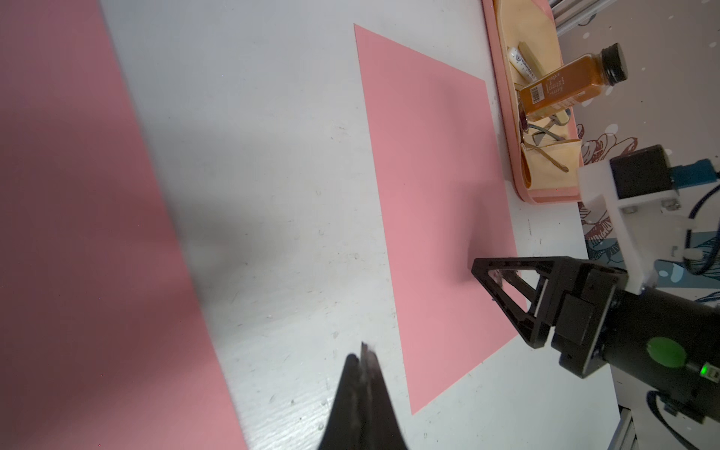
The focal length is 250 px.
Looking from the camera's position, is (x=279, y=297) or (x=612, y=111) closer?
(x=279, y=297)

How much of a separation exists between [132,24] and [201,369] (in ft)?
0.537

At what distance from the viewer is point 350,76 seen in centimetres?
20.2

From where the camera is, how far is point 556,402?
32.0 cm

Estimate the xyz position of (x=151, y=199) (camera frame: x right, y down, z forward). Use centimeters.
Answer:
(-9.9, -0.9, 12.1)

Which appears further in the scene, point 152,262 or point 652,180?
point 652,180

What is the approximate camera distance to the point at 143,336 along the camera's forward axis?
112 mm

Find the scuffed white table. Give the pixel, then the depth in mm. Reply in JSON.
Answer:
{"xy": [273, 156], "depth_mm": 157}

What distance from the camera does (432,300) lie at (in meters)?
0.219

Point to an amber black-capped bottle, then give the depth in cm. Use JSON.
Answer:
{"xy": [564, 86], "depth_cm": 32.6}

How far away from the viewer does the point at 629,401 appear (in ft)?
1.562

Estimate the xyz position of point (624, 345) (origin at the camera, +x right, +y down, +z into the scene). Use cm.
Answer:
(16.7, 7.4, 15.8)

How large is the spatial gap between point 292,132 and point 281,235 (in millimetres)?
64

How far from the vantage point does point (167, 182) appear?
0.411 ft

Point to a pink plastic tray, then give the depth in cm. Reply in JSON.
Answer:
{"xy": [546, 197], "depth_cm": 35.9}

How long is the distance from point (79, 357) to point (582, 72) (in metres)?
0.494

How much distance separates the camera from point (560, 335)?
17.0cm

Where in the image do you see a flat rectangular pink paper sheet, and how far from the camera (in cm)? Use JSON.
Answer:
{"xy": [429, 195], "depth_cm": 23.6}

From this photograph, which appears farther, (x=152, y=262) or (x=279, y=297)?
(x=279, y=297)

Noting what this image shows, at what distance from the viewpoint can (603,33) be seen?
1.555 feet

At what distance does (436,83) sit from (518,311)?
219mm
